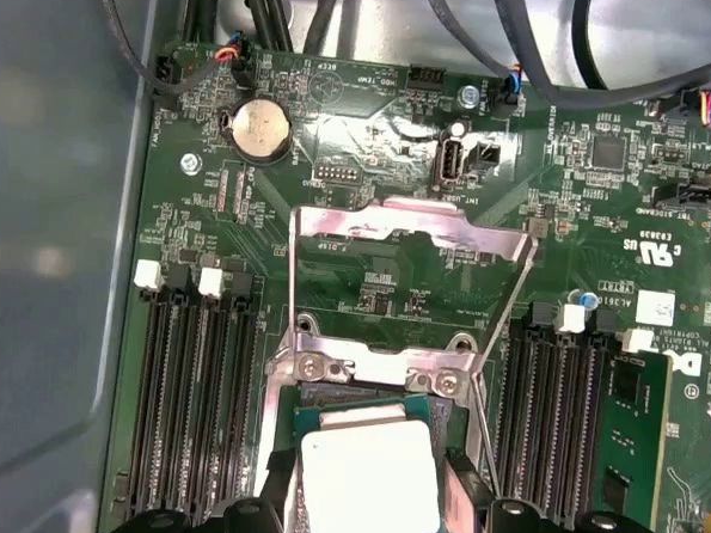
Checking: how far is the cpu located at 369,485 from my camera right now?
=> roughly 147 mm
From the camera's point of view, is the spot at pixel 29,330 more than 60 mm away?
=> yes
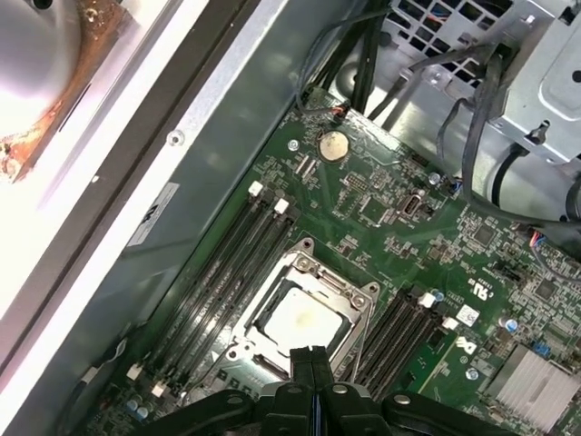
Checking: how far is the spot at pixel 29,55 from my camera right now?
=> roughly 235 mm
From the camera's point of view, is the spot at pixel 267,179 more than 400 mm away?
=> no
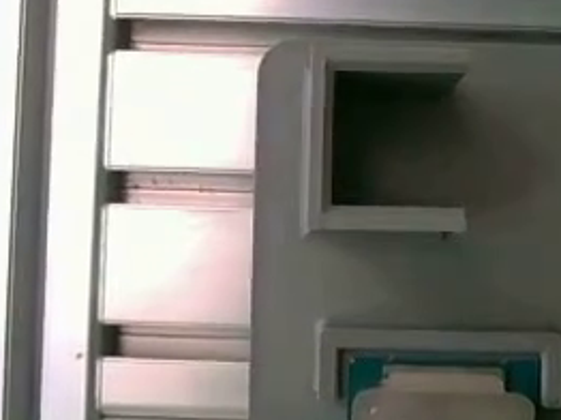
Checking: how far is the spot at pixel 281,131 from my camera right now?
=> roughly 215 mm
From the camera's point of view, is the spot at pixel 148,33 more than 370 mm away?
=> no
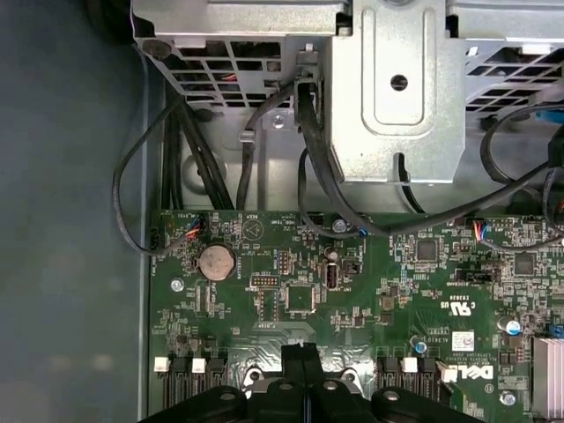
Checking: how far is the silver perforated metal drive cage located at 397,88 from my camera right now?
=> roughly 124 mm
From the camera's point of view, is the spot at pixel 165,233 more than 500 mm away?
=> no
